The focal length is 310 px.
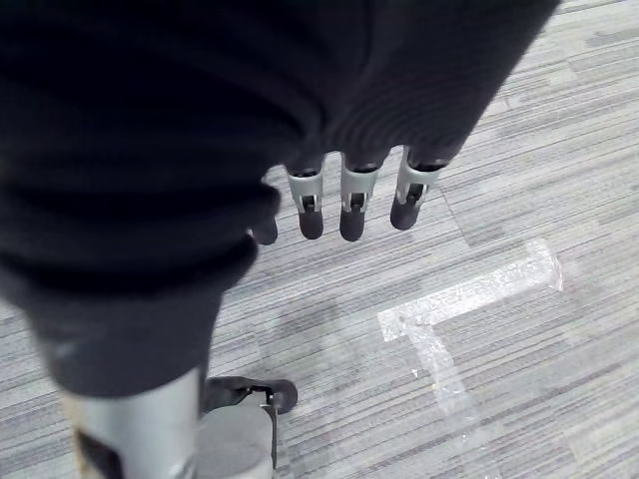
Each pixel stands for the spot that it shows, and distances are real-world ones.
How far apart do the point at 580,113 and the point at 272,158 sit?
2.720 feet

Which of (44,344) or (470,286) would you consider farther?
(470,286)

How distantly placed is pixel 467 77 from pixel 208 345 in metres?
0.123

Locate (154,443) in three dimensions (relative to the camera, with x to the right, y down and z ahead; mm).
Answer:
(-66, 83, 140)

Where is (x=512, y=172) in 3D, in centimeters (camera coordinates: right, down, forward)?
(39.5, -15.9, 59.9)

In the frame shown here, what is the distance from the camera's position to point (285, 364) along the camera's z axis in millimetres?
534

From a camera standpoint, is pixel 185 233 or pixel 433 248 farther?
pixel 433 248

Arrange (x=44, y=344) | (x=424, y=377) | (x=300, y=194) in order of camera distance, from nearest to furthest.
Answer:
(x=44, y=344), (x=300, y=194), (x=424, y=377)

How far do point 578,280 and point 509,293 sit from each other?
0.123 m

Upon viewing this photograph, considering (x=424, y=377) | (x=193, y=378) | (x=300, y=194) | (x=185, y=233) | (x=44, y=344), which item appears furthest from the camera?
(x=424, y=377)

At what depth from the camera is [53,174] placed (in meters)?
0.070

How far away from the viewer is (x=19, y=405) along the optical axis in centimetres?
52.1

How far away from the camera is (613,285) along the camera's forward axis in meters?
0.547

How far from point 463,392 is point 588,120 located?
0.584 meters

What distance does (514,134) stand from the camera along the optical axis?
24.25 inches

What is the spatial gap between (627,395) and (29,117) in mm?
779

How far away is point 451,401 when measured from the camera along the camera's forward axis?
1.698 feet

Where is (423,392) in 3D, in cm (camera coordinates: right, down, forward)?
(19.7, 22.5, 52.2)

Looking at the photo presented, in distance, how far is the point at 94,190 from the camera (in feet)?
0.169

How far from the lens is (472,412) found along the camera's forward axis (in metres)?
0.513

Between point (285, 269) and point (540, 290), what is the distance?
448 millimetres

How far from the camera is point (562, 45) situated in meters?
0.653
